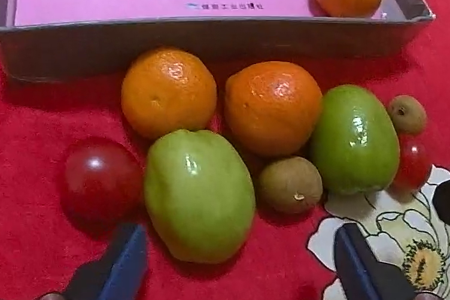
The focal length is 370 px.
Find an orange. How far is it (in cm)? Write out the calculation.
Location: (273, 100)
Edge pixels: (224, 108), (321, 108)
Size in the image = 321 − 224 = 97 px
True size ≈ 4.0 cm
Depth = focal length × true size ÷ size in the image = 370 × 4.0 ÷ 97 = 15.3 cm
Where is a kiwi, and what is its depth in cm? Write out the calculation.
Location: (289, 184)
Edge pixels: (283, 159), (296, 213)
Size in the image = √((296 − 283)² + (213 − 159)²) = 56 px
True size ≈ 2.3 cm
Depth = focal length × true size ÷ size in the image = 370 × 2.3 ÷ 56 = 15.2 cm
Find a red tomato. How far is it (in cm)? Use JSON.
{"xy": [100, 178], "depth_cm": 12.0}
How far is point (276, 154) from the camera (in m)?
0.15
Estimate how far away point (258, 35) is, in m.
0.15
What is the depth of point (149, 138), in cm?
14.1
